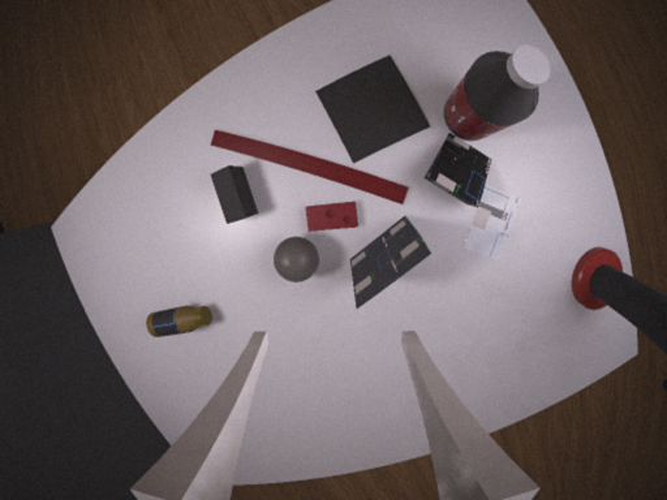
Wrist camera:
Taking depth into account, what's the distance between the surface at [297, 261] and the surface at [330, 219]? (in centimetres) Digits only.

6.9

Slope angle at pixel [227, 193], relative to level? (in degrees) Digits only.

0

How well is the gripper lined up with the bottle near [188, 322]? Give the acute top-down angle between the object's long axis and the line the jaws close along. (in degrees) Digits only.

16

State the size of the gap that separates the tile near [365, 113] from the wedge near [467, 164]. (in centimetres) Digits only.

2.3

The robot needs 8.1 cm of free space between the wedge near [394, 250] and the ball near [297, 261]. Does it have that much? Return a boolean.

False

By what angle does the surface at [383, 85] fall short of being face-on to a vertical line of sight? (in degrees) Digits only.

0

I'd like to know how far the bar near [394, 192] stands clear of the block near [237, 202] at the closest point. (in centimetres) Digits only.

1.6

